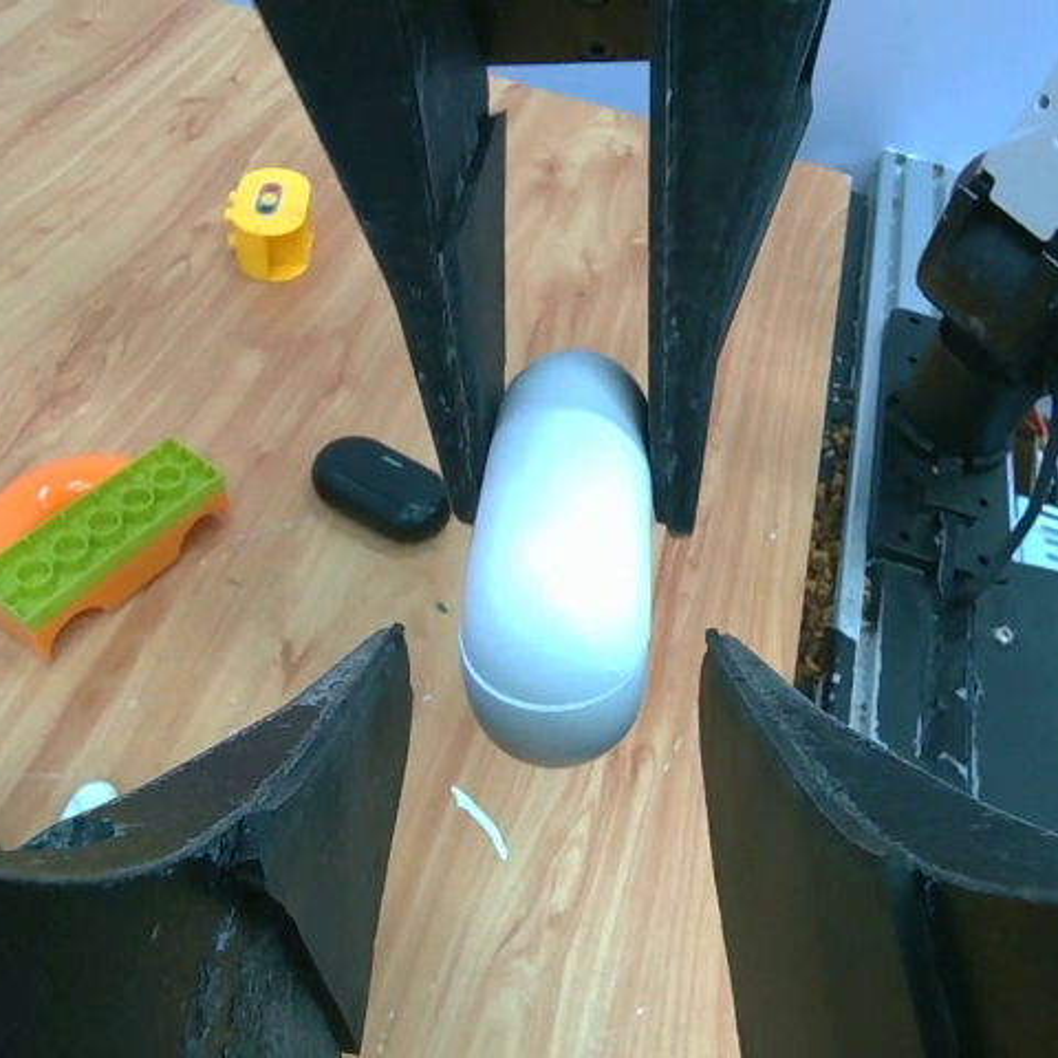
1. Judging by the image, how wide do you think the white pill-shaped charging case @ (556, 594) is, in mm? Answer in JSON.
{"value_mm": 22}
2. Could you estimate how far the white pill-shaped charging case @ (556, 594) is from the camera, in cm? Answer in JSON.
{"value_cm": 11.1}
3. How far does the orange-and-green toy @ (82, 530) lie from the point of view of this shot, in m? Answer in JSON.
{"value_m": 0.374}
